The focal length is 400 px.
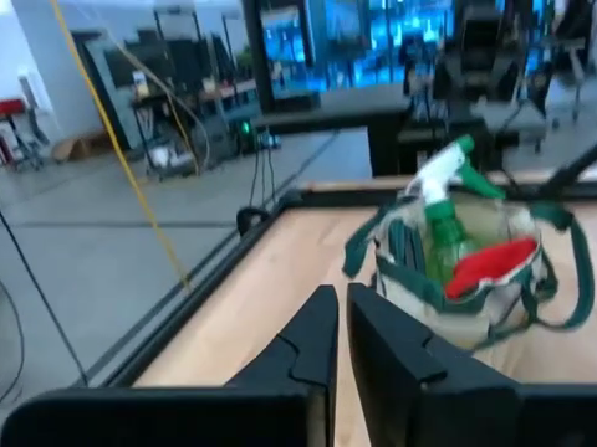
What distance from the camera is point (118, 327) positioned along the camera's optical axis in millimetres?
2152

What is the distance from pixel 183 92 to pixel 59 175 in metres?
2.415

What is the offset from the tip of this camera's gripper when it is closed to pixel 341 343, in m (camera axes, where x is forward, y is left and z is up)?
(0.353, -0.039, -0.118)

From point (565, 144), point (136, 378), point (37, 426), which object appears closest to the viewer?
point (37, 426)

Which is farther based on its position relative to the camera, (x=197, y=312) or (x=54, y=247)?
(x=54, y=247)

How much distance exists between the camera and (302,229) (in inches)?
30.36

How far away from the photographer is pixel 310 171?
3920mm

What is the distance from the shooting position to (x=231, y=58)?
5.258m

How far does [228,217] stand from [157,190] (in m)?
1.526

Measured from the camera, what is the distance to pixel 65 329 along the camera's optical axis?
86.89 inches

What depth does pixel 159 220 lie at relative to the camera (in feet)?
11.845

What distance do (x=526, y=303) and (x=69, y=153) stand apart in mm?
6947

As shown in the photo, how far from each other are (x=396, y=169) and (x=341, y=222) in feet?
1.372

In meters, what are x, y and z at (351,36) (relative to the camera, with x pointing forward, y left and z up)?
(1.287, -0.169, 0.598)

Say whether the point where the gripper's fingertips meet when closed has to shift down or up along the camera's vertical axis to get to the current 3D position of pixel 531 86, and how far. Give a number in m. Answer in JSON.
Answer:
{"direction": "up", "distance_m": 0.199}

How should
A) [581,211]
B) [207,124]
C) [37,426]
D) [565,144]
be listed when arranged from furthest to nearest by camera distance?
[207,124] → [565,144] → [581,211] → [37,426]

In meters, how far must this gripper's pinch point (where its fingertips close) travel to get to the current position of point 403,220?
0.330

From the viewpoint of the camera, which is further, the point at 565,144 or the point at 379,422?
the point at 565,144

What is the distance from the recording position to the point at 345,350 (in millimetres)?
451

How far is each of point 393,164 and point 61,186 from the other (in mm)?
5374

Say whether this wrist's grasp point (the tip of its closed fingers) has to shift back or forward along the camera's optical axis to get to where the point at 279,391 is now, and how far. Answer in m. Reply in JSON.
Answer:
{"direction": "back", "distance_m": 0.074}

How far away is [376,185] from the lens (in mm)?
903

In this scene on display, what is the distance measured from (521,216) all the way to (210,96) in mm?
5085

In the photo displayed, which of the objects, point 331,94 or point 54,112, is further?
point 54,112

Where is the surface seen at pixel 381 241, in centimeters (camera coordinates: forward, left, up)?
(39.6, -8.1, -1.8)

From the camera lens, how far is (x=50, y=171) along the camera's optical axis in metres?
5.937

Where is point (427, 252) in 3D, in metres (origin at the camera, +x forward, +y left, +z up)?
(0.421, -0.135, -0.031)
